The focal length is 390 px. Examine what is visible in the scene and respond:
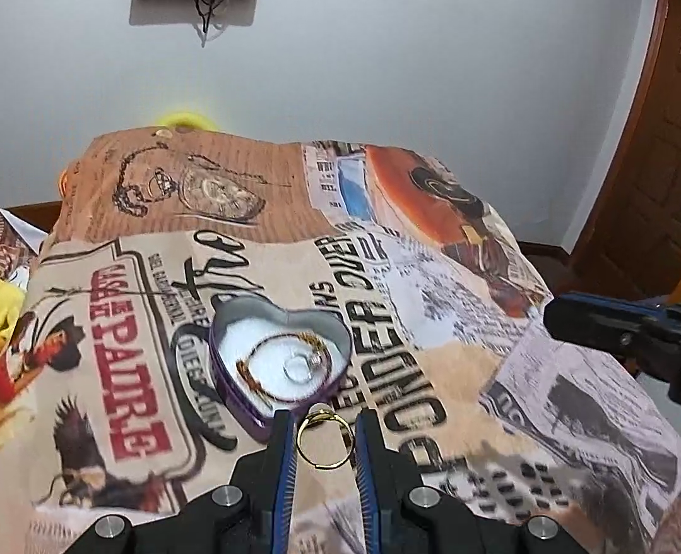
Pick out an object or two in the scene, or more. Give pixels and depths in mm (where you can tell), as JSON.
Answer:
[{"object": "newspaper-print spread", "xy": [453, 322], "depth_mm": 332}, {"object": "purple heart-shaped tin", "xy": [277, 360], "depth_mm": 262}, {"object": "gold ring", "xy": [323, 440]}]

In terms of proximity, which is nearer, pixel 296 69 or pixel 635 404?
pixel 635 404

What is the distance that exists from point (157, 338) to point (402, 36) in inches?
55.50

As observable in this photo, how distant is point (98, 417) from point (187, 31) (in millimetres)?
1290

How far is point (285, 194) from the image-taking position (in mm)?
652

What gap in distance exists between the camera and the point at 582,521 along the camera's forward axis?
16.8 cm

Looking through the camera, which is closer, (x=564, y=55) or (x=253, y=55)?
(x=253, y=55)

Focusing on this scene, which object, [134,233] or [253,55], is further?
[253,55]

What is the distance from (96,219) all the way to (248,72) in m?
0.999

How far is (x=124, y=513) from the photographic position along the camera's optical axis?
15.8 cm

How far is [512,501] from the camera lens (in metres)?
0.187

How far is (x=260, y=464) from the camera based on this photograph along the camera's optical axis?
0.290 feet

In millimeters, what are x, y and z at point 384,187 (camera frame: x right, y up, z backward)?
(84, 171, -721)

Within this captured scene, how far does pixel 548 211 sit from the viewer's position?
194.9 centimetres

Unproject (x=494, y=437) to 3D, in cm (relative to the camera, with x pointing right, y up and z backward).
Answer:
(10.5, -10.5, -23.0)

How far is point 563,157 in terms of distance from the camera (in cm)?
175.0

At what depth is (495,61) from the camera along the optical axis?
1.369m

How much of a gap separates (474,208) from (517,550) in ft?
2.356
